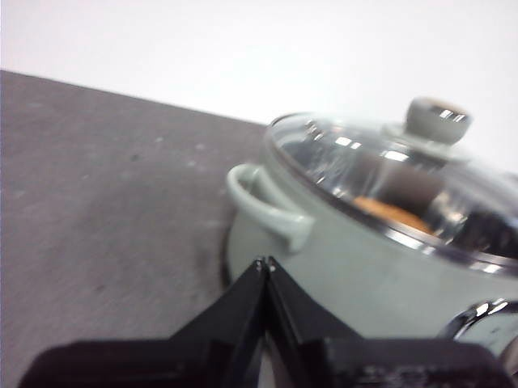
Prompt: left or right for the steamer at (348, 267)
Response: right

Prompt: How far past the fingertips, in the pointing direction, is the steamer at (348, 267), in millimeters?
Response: 81 millimeters

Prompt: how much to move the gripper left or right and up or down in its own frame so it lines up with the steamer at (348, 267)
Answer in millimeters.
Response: right 51 millimeters, then down 49 millimeters

